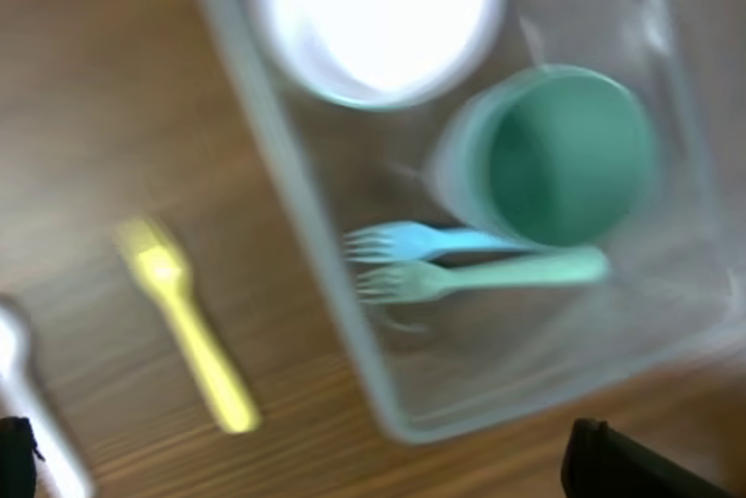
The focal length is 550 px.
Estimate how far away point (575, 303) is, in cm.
35.1
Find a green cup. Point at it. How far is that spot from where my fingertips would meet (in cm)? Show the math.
Where the fingertips would meet: at (297, 445), depth ≈ 9.5 cm
Green cup: at (542, 169), depth ≈ 22.8 cm
Ahead = object depth - fingertip depth = 22.8 - 9.5 = 13.3 cm
Right of the fingertips ≈ 10.0 cm
Down from the fingertips ≈ -6.7 cm
Straight-line distance = √(ahead² + right² + down²) = √(13.3² + 10.0² + (-6.7)²) = 17.9 cm
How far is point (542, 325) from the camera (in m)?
0.35
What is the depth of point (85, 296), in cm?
34.8
